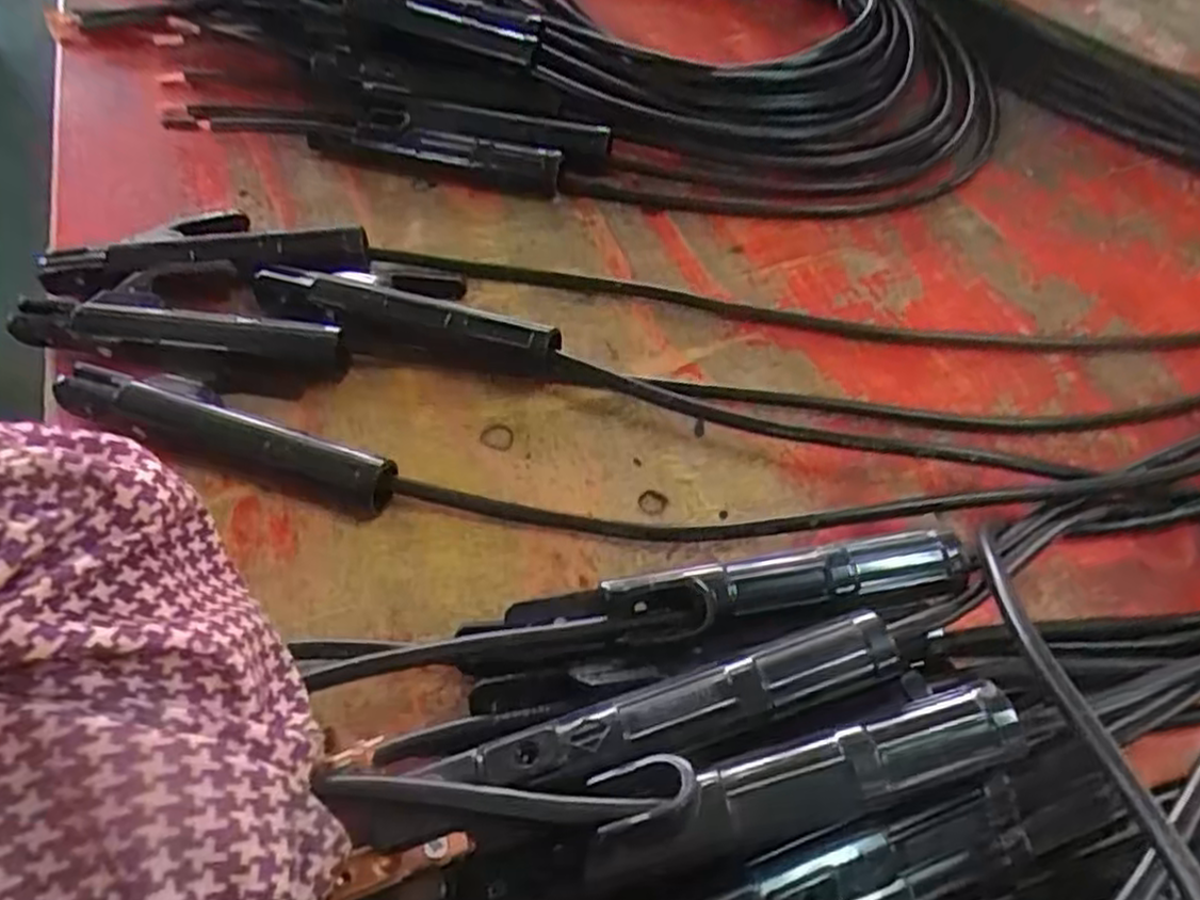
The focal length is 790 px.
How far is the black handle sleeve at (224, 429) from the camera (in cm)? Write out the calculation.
Opposite edges: (56, 378), (392, 493)
Physical size ≈ 19.0 cm
Size in the image = sqrt((392 - 56)^2 + (493 - 378)^2) = 355 px
Depth = focal length * physical size / size in the image = 790 * 19.0 / 355 = 42.3 cm
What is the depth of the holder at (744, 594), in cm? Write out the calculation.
Opposite edges: (465, 632), (962, 542)
Physical size ≈ 21.0 cm
Size in the image = sqrt((962 - 465)^2 + (632 - 542)^2) = 505 px
Depth = focal length * physical size / size in the image = 790 * 21.0 / 505 = 32.9 cm
